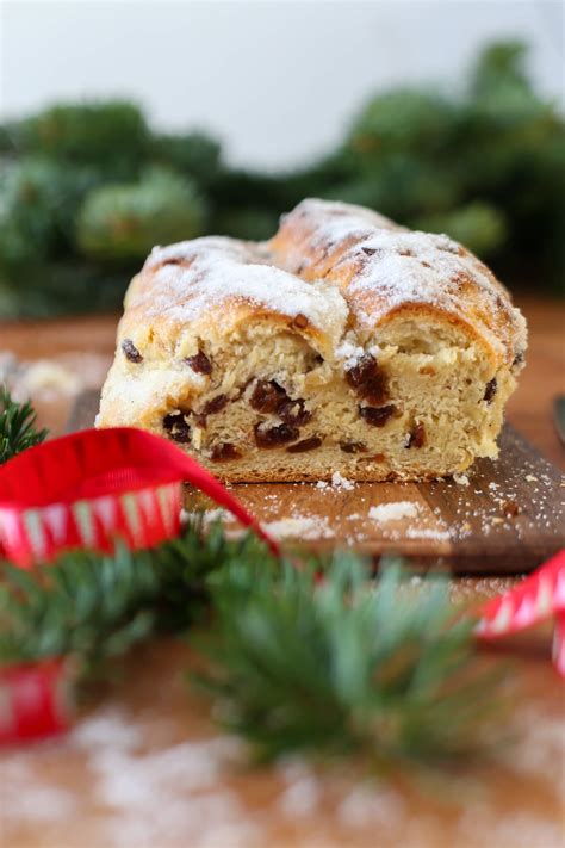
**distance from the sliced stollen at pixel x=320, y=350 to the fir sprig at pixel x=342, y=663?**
14.4 centimeters

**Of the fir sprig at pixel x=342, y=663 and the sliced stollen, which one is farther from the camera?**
the sliced stollen

